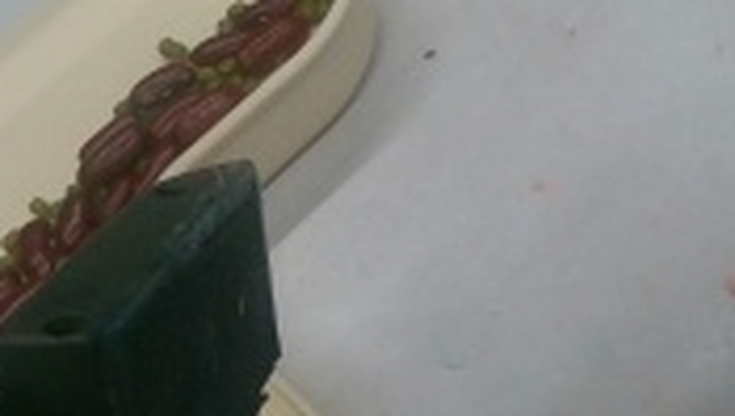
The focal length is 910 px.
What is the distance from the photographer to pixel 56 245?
0.200 metres

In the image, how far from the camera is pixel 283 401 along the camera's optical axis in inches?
6.38

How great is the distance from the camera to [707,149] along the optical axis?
0.157m

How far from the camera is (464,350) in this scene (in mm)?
154

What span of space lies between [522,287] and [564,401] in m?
0.023

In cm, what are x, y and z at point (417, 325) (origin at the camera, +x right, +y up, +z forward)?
(0.9, -2.1, 16.0)

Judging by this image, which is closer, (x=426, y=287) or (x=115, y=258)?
(x=115, y=258)

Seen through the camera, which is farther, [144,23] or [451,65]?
[144,23]

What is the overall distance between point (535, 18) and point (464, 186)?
43 millimetres

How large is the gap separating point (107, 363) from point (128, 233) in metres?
0.024

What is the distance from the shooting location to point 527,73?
0.600ft

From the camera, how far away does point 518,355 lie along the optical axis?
0.490ft

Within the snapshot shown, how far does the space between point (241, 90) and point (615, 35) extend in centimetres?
7.9

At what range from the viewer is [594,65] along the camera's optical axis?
0.582 ft

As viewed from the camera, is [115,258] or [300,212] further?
[300,212]

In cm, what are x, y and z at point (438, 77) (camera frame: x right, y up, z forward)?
(1.5, 2.7, 19.1)

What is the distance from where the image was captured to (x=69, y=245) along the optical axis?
0.650 feet

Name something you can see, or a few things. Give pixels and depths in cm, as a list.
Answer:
- beans [161, 111]: 20.6 cm
